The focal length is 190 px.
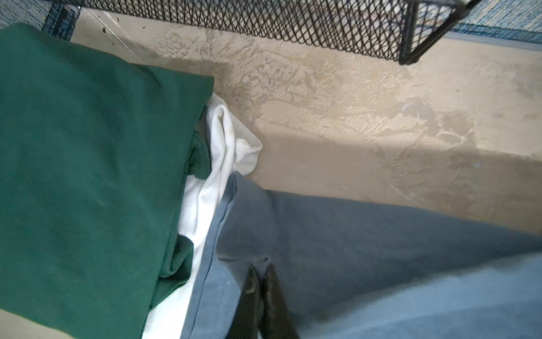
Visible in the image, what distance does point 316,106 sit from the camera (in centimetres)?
20.3

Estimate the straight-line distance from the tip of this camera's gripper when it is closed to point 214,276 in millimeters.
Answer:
97

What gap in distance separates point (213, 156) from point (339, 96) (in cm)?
14.6

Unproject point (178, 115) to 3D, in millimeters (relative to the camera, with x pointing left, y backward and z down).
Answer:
(70, -161, -39)

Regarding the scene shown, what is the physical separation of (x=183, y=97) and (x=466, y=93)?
0.924 ft

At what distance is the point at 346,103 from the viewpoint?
0.202 m

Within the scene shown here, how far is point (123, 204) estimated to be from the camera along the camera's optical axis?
0.511ft

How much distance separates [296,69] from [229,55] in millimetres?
79

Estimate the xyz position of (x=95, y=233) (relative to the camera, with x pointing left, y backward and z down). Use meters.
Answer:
(0.134, -0.153, 0.053)

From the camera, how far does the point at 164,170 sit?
0.153m

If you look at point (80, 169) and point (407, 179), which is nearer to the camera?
point (80, 169)

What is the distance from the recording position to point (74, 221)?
0.156 metres

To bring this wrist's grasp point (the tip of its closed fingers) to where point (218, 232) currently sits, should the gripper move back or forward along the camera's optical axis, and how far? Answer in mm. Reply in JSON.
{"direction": "forward", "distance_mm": 74}

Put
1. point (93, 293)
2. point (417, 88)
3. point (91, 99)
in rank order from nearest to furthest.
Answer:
1. point (93, 293)
2. point (91, 99)
3. point (417, 88)

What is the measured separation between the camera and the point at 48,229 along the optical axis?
155 millimetres

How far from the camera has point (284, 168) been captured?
0.642ft

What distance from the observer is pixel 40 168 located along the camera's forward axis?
0.163 metres

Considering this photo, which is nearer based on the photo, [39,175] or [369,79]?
[39,175]

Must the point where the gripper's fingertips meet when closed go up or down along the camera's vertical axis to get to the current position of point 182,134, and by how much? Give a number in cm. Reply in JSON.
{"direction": "up", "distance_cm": 7.3}

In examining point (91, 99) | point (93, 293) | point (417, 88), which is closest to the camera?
point (93, 293)

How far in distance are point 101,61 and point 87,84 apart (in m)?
0.026

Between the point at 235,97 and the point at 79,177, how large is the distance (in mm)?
158

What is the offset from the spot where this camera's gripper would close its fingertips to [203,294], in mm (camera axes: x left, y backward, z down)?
(50, -73, 57)

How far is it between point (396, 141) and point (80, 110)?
0.299 m

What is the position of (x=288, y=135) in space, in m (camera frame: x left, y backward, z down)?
(-0.029, -0.201, -0.028)

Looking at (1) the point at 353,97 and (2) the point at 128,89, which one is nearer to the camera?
(2) the point at 128,89

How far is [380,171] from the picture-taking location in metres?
0.188
